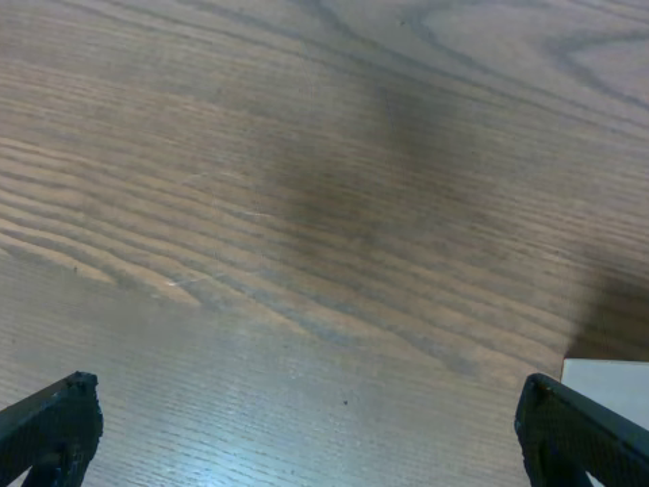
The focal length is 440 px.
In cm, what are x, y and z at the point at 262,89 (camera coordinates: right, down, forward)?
(-4.6, -11.3, 32.2)

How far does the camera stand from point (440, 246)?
30.0 centimetres

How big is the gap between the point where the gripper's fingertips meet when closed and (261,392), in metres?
0.191

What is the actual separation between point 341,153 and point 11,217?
23.5cm

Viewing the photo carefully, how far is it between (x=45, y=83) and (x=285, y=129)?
18.6cm

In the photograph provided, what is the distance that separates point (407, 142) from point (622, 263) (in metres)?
0.165

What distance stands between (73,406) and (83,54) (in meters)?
0.326

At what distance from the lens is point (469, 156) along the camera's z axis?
0.316 m

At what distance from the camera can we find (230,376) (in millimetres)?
275

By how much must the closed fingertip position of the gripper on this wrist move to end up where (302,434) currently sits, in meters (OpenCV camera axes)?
(-0.008, 0.084, 0.174)

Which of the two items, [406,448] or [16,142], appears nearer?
[406,448]

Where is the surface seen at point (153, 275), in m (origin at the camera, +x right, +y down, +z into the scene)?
(-0.114, 0.021, 0.287)

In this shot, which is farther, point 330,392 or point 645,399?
point 330,392

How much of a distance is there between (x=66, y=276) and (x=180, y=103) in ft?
0.477

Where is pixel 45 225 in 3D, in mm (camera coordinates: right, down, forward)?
(-193, -13, 292)

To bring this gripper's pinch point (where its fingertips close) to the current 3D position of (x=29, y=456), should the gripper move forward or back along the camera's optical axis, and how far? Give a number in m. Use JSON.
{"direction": "back", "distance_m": 0.022}

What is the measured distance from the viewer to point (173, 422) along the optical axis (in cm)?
26.7

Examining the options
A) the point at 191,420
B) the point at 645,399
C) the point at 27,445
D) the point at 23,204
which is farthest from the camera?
the point at 23,204

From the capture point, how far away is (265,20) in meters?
0.336

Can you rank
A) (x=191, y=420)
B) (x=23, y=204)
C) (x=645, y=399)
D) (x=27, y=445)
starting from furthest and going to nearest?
(x=23, y=204)
(x=191, y=420)
(x=645, y=399)
(x=27, y=445)

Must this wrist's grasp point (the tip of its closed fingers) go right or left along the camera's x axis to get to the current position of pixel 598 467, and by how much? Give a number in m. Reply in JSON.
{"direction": "right", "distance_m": 0.048}

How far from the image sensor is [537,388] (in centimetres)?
8.9

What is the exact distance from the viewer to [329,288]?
0.290 m

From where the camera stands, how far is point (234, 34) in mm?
332

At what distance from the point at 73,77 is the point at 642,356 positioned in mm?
440

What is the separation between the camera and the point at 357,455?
0.267 metres

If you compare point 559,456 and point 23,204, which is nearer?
point 559,456
